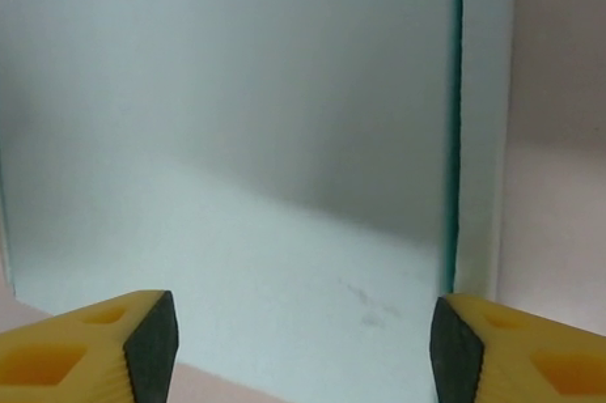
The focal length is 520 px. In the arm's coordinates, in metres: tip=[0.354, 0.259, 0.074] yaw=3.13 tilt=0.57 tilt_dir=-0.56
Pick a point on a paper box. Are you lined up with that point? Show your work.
Paper box: at (261, 138)
Spot straight below the gripper: (350, 272)
Offset right in the picture ≈ -0.022 m
Offset up in the picture ≈ 0.027 m
Picture right, in the arm's axes = (cos(yaw), sin(yaw)) = (cos(3.13), sin(3.13)) = (-1.000, 0.012)
Picture up, in the arm's axes = (-sin(yaw), cos(yaw)) = (-0.012, -1.000)
Move = offset right × picture right + offset up × picture up = -0.022 × (-1.000, 0.012) + 0.027 × (-0.012, -1.000) = (0.022, -0.027) m
New position = tip + move = (0.354, 0.259) + (0.022, -0.027) = (0.376, 0.232) m
Length of the move = √(0.022² + (-0.027)²) = 0.035 m
Lined up (within 0.02 m)? 0.035 ≥ 0.02, so no
